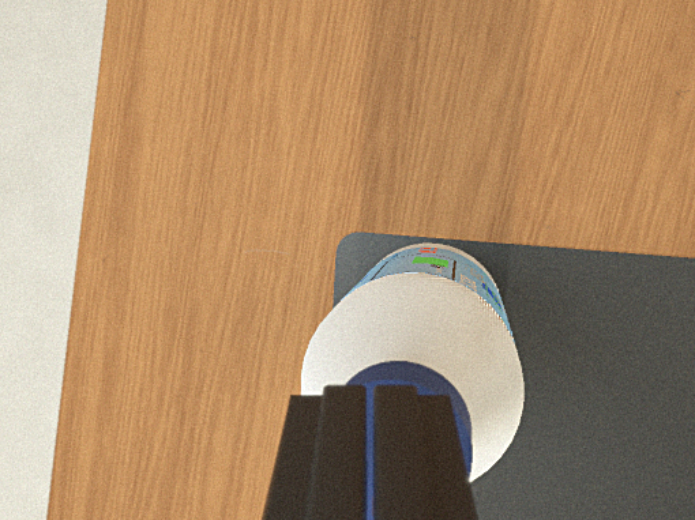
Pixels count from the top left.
### How far is the bottle at 427,347 displaced sideways from the gripper fingers?
0.5 inches right.

### How far ahead along the tool axis is the bottle at 427,347 from the TCP?
Options: 0.4 inches | 1.5 inches | 2.8 inches | 0.8 inches
1.5 inches

### Moving forward 10 inches along where it's aimed, does the hand stay short of the spot at 181,6?
Options: Yes | No
No

### Figure out the distance from the fingertips to the spot at 203,42.
Options: 7.6 inches | 14.0 inches | 25.9 inches
7.6 inches

### What's the horizontal offset of the spot at 181,6 from the tool tip in this view?
Options: 2.8 inches right | 2.8 inches left
2.8 inches left

### Which one, up or down in the camera frame, makes the tool point straight at the spot at 181,6?
Options: down | up
up

